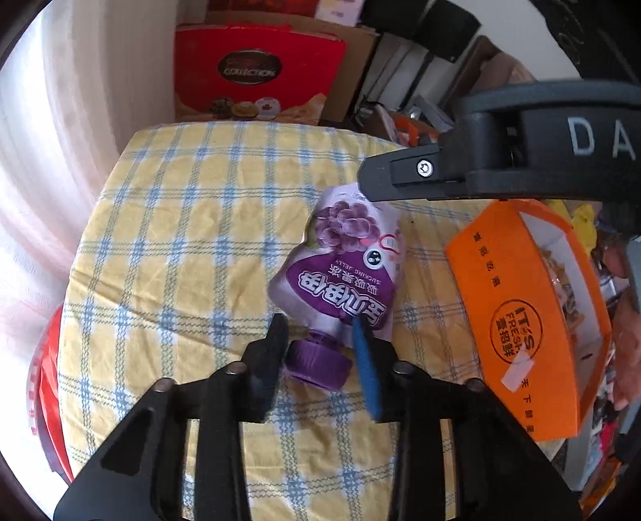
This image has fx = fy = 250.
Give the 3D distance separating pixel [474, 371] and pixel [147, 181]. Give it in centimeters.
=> 28.4 centimeters.
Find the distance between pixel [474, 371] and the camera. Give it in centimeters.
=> 14.4 centimeters.
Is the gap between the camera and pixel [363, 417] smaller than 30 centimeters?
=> Yes.
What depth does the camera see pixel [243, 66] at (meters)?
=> 0.327 meters.
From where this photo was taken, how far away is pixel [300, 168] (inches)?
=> 7.5 inches.
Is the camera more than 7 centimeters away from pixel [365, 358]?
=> Yes.
